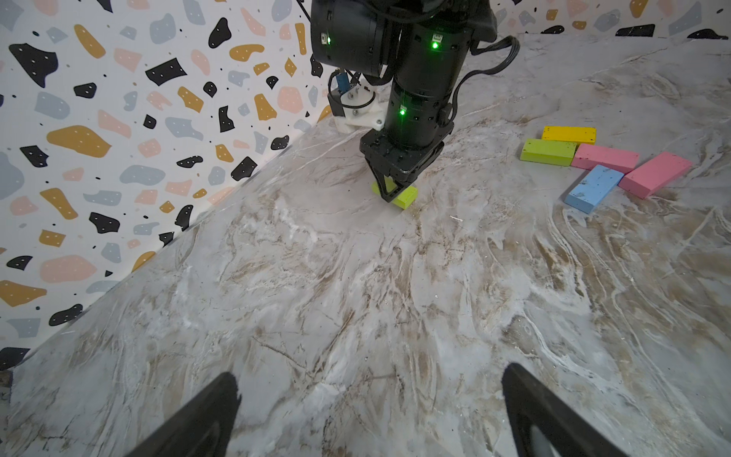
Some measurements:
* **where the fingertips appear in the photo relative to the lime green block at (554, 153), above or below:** below
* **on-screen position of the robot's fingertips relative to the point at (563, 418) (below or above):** above
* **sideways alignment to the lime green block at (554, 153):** right 27 cm
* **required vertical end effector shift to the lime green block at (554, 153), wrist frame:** up 3 cm
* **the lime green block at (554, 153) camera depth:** 35 cm
